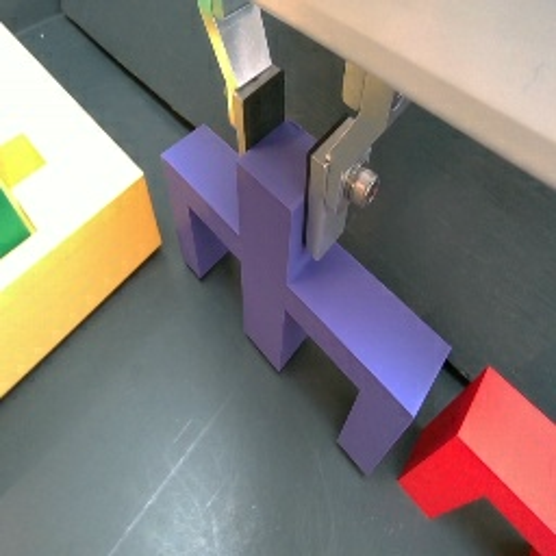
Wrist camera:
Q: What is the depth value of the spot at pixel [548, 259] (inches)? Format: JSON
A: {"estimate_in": 5.9}
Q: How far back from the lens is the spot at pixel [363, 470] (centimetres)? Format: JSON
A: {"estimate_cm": 17.8}
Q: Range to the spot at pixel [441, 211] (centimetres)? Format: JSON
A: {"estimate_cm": 17.5}
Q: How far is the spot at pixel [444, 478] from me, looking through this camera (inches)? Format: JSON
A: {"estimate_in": 5.8}
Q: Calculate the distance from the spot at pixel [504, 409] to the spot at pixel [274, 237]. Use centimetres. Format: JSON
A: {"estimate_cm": 10.5}
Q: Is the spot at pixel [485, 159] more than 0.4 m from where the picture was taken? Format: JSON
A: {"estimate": false}
